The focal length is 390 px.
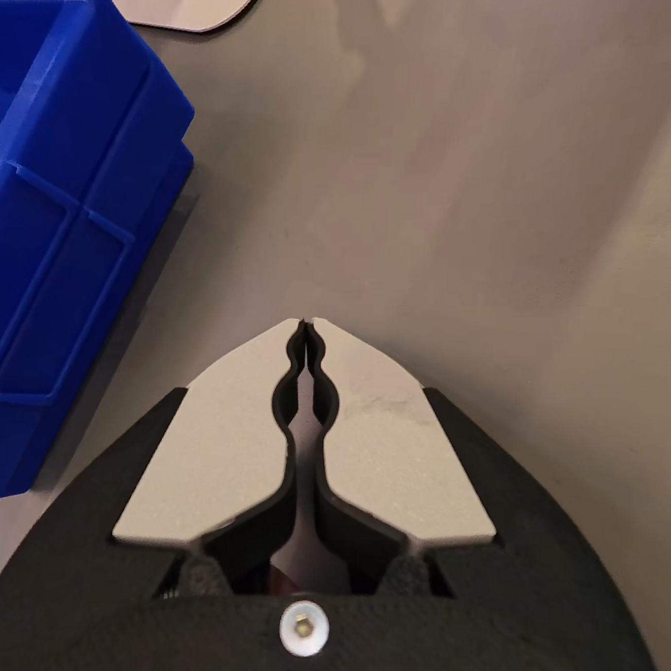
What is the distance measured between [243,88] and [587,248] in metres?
0.17

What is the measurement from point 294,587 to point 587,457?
0.10m

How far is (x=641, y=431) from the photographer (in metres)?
0.12

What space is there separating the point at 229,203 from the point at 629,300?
0.526 ft

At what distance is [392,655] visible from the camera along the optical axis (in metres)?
0.04

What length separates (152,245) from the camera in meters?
0.20

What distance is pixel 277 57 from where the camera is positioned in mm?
202

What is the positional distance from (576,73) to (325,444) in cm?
16.0

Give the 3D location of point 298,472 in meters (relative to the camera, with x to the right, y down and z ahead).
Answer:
(-0.015, 0.051, 0.142)

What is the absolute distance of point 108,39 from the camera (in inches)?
5.22

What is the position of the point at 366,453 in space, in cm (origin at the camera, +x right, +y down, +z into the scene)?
(0.5, 2.4, 7.7)

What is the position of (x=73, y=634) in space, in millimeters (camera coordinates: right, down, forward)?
(-35, 39, 47)

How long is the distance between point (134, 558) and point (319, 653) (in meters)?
0.03

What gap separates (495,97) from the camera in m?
0.16

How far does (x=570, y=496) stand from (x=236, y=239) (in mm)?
158

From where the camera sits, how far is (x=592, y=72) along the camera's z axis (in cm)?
14.9

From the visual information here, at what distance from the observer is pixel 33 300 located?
136mm

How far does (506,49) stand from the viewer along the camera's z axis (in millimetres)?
162
